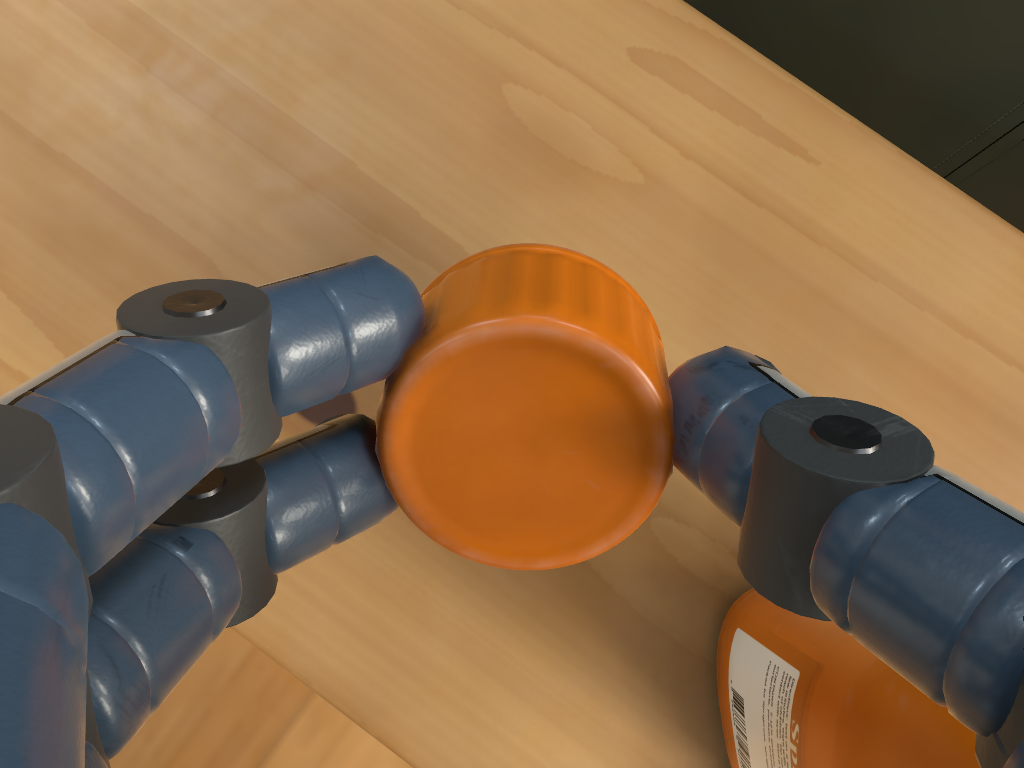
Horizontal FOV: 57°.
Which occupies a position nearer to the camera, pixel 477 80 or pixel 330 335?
pixel 330 335

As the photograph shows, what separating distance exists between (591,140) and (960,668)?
36.0 centimetres

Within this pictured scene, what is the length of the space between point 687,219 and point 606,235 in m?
0.036

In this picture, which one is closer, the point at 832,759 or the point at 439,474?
the point at 439,474

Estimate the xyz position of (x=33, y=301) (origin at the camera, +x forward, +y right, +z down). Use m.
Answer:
(0.415, -0.209, -0.036)

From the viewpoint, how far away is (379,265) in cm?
11.7

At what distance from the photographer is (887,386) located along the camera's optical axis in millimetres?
407

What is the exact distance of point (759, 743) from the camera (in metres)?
0.319

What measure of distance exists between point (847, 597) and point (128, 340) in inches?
2.99

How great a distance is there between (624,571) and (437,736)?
0.340 ft

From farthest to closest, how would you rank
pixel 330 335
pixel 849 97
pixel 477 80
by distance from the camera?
pixel 849 97, pixel 477 80, pixel 330 335

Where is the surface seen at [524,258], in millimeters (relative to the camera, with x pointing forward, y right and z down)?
(127, 2, -17)

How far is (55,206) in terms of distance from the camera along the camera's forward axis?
16.51 inches

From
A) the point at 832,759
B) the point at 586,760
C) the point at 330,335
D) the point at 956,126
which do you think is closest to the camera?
the point at 330,335

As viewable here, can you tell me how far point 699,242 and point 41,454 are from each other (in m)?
0.365

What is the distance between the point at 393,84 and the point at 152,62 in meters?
0.108

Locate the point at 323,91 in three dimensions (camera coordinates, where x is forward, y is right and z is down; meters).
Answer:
(0.423, -0.084, -0.130)

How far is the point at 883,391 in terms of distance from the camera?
407 mm

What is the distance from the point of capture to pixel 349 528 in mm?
124

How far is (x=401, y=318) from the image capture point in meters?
0.115

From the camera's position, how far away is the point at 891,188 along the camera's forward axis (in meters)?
0.415

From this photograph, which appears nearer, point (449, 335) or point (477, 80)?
point (449, 335)

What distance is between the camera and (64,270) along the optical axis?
0.417 m
